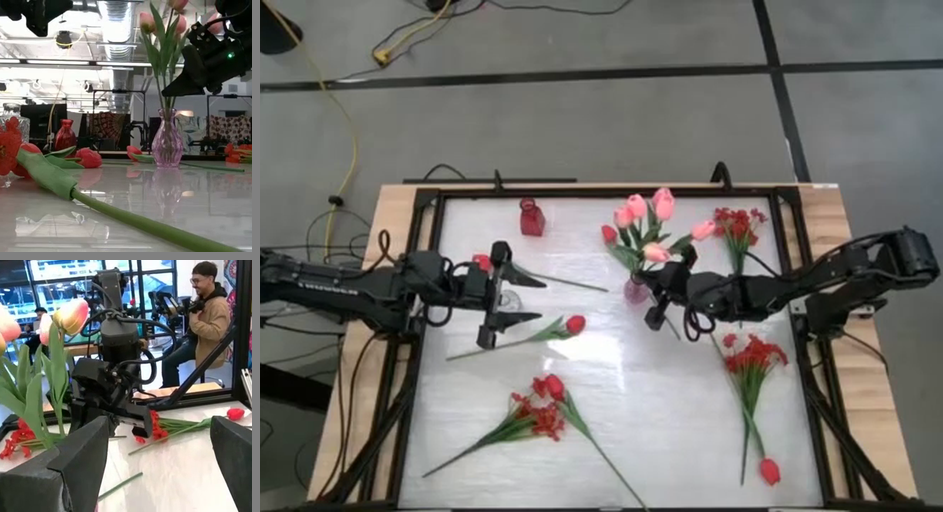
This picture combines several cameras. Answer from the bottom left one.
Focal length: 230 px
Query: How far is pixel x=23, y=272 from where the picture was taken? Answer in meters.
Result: ~3.931 meters
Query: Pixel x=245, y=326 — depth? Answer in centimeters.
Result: ~61.5 centimeters
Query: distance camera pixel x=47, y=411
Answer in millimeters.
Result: ~746 millimeters
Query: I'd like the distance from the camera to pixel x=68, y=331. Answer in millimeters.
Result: ~270 millimeters
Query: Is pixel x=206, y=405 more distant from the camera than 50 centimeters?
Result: yes
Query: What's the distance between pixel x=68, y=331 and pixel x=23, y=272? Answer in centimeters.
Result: ~443.2 centimeters
